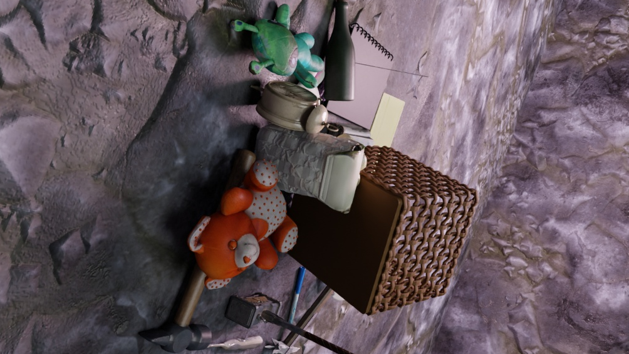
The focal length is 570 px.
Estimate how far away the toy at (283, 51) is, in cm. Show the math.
Edge pixels: (281, 4), (315, 87)
Physical span parallel to the image plane ≈ 13.2 cm
Apparent span = √((315 − 281)² + (87 − 4)²) = 90 px
Distance from the camera = focal length × physical span / apparent span = 570 × 13.2 / 90 = 83.6 cm
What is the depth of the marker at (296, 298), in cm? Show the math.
Edge pixels: (302, 266), (289, 322)
Physical span parallel to the image plane ≈ 12.4 cm
Apparent span = √((302 − 289)² + (322 − 266)²) = 57 px
Distance from the camera = focal length × physical span / apparent span = 570 × 12.4 / 57 = 124.0 cm
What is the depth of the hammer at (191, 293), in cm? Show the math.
Edge pixels: (254, 154), (151, 343)
Physical span parallel to the image plane ≈ 32.5 cm
Apparent span = √((254 − 151)² + (343 − 154)²) = 215 px
Distance from the camera = focal length × physical span / apparent span = 570 × 32.5 / 215 = 86.2 cm
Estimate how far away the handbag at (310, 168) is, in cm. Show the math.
Edge pixels: (256, 141), (359, 179)
Physical span parallel to the image plane ≈ 17.6 cm
Apparent span = √((359 − 256)² + (179 − 141)²) = 110 px
Distance from the camera = focal length × physical span / apparent span = 570 × 17.6 / 110 = 91.2 cm
